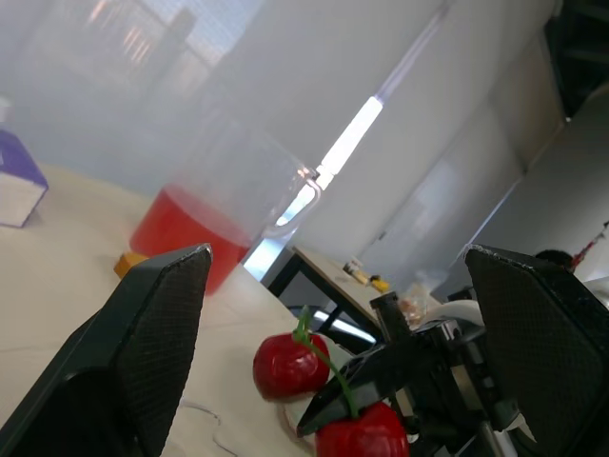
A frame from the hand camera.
Determine whether the cherries is narrower than 6 centimetres. yep
